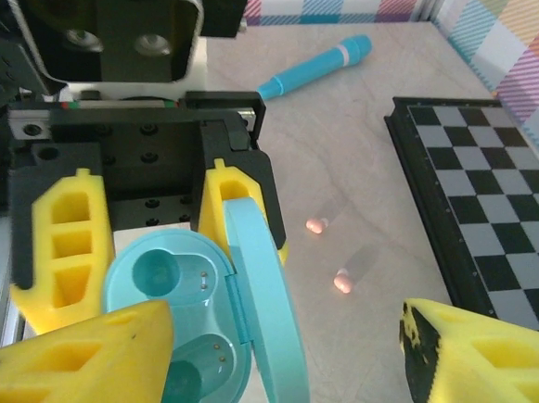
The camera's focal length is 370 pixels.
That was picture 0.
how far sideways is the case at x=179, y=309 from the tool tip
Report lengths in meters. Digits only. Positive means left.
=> 0.031
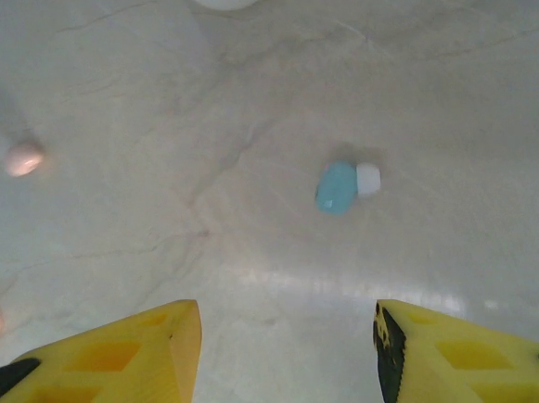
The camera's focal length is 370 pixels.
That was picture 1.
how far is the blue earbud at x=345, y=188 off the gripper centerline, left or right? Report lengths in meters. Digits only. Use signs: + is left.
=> -0.023
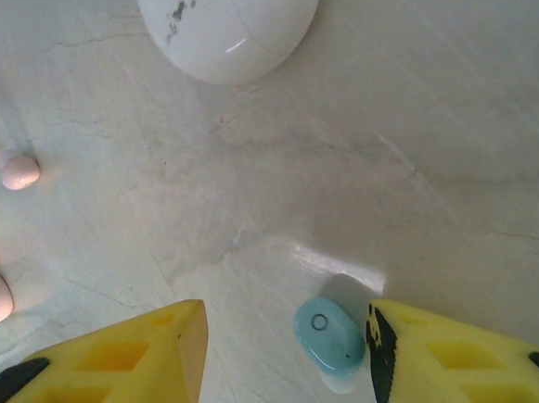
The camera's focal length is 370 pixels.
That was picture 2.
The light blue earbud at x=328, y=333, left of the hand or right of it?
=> right
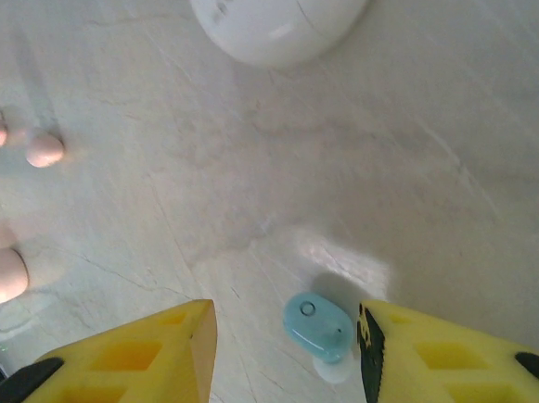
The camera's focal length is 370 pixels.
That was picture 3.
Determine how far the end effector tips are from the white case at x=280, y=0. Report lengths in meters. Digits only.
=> 0.075
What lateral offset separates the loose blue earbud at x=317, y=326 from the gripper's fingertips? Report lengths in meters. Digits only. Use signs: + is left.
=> -0.009
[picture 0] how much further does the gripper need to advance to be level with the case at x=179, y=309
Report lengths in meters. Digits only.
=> 0.011
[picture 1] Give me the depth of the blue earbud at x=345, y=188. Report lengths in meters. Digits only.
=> 0.138
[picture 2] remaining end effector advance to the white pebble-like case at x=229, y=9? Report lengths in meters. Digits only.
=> 0.014
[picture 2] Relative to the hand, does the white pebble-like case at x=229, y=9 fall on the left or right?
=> left
